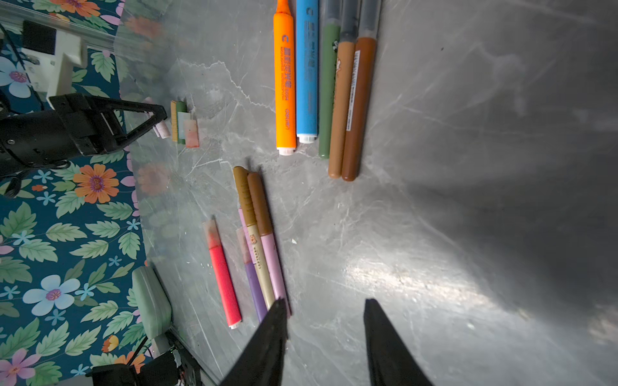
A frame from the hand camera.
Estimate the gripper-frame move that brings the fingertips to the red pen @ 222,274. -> 5.1 inches to the left, 5.4 inches down and 5.7 inches forward
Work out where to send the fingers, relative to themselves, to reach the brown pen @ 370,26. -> 1.1 inches to the right, 4.3 inches up and 3.5 inches forward
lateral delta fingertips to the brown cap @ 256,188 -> 2.5 inches to the left
